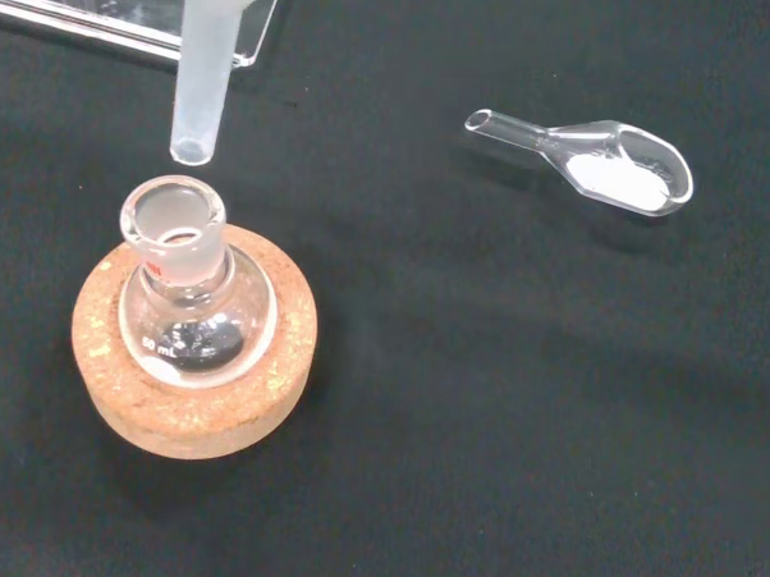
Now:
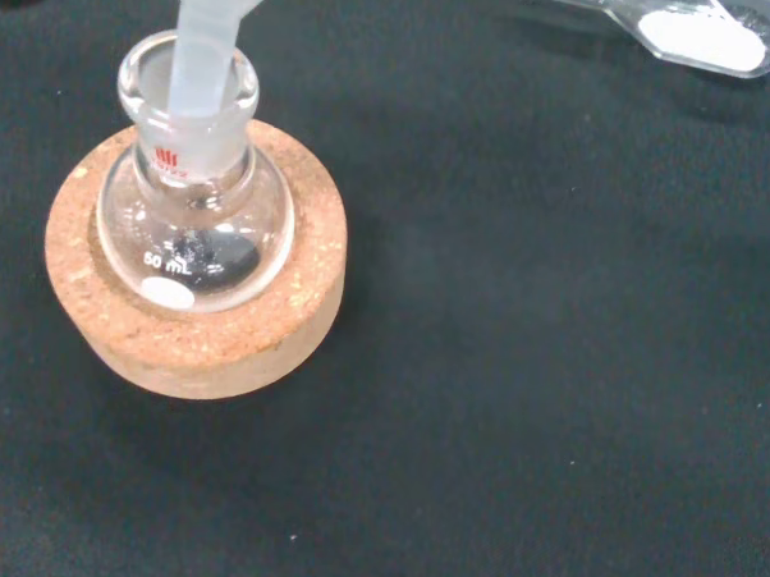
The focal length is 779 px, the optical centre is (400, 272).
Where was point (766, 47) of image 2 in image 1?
[669, 193]
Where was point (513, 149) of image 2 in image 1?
[457, 262]
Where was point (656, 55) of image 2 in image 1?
[579, 192]
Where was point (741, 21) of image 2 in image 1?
[650, 169]
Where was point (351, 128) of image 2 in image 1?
[324, 235]
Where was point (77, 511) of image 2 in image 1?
[75, 547]
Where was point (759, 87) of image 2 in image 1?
[661, 224]
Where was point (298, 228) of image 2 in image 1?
[278, 324]
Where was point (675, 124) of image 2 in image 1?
[590, 251]
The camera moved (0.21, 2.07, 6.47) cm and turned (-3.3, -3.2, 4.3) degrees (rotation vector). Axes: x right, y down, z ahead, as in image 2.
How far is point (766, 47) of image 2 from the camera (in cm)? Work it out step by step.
Same point in image 1: (669, 193)
Lens distortion: small
Without the rotation = (669, 193) rotated by (3.3, 3.2, -4.3) degrees = (713, 123)
Shift in y = 123 − 47 = 76 px
Pixels from centre = 123 − 272 = -149 px
Depth = (focal length × move down − pixels from centre × move ahead) ÷ shift = (779 × 2.07 − (-149) × 6.47) ÷ 76 = (1612.53 − (-964.03)) ÷ 76 = 2576.56 ÷ 76 = 33.9 cm
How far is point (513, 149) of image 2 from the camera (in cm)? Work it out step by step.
Same point in image 1: (457, 262)
Lens distortion: small
Without the rotation = (457, 262) rotated by (3.3, 3.2, -4.3) degrees = (499, 211)
Shift in y = 211 − 149 = 62 px
Pixels from centre = 211 − 272 = -61 px
Depth = (focal length × move down − pixels from centre × move ahead) ÷ shift = (779 × 2.07 − (-61) × 6.47) ÷ 62 = (1612.53 − (-394.67)) ÷ 62 = 2007.2 ÷ 62 = 32.4 cm
